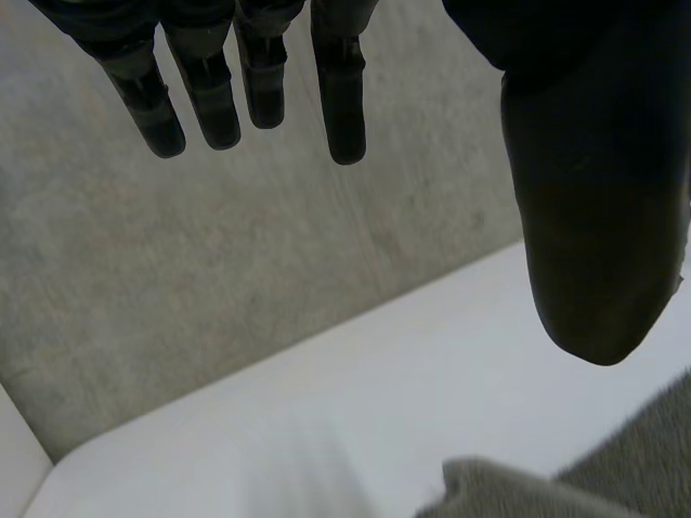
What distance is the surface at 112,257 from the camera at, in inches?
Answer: 23.9
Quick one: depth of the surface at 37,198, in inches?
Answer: 22.4
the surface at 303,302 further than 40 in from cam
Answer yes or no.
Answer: no
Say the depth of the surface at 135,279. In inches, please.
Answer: 24.5
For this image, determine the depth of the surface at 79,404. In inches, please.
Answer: 24.7
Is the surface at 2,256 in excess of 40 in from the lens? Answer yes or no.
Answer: no
